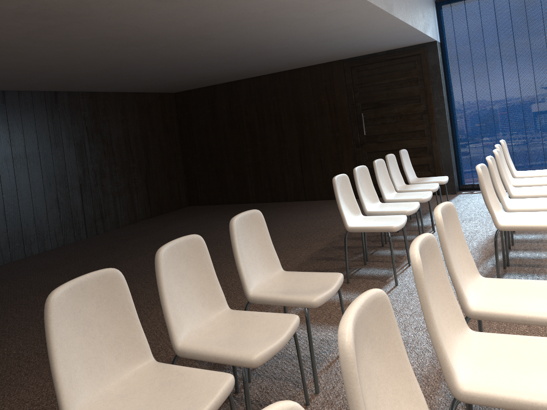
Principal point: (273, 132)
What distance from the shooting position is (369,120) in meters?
8.07

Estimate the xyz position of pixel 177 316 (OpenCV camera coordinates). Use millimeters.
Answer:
(-442, 850, 2160)

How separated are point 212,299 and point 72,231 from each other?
5.99 metres

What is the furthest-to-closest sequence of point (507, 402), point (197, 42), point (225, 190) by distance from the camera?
point (225, 190) → point (197, 42) → point (507, 402)

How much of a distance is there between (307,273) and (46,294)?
3.30m

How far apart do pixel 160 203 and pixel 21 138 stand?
3.09 meters

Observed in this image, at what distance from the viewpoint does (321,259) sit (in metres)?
4.81

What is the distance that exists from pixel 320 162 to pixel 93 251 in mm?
4059

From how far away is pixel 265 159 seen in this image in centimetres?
907

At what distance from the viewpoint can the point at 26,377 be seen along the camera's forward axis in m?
3.01

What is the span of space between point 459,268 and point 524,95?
5.66m

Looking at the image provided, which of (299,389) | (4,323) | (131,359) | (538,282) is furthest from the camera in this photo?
(4,323)

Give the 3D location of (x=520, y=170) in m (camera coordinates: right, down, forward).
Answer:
(3.77, 0.57, 7.16)

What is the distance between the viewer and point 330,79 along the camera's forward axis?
8306 mm

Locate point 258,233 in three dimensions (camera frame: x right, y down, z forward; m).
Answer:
(-0.09, 0.63, 2.94)

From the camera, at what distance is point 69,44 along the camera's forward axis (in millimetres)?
4543

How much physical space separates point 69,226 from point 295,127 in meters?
4.19

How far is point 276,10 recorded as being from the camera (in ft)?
14.1

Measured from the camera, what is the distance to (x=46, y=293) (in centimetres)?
483

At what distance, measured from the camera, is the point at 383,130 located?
7.94m

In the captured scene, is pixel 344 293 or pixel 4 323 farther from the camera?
pixel 4 323

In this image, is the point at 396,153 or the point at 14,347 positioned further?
the point at 396,153
